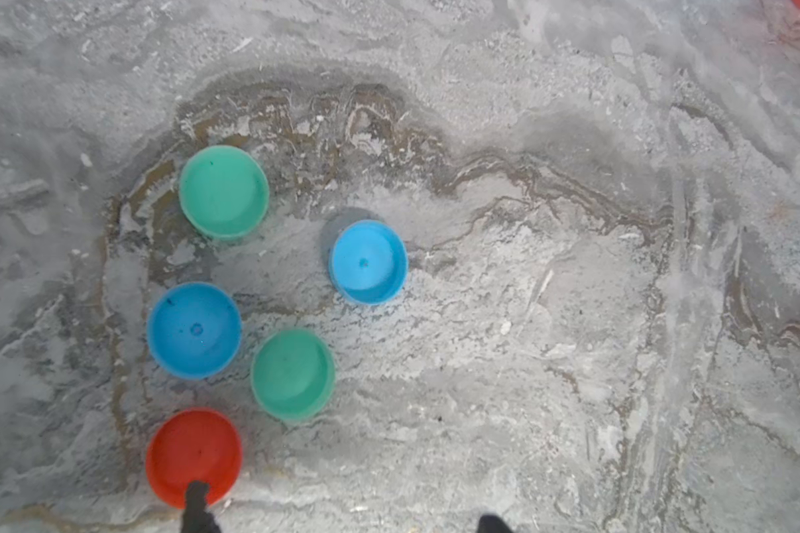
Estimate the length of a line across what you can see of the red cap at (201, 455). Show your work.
Physical span ~ 2.7 cm
Edge pixels: (145, 462), (242, 451)
Apparent span = sqrt((242 - 145)**2 + (462 - 451)**2) = 98 px
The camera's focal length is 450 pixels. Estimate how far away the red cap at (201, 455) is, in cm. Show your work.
Depth = focal length * physical span / apparent span = 450 * 2.7 / 98 = 12.4 cm
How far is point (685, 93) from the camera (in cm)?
20.3
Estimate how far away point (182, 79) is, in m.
0.142
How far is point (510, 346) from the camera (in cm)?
16.9
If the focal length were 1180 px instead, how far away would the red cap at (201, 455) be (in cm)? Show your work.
Depth = focal length * physical span / apparent span = 1180 * 2.7 / 98 = 32.5 cm
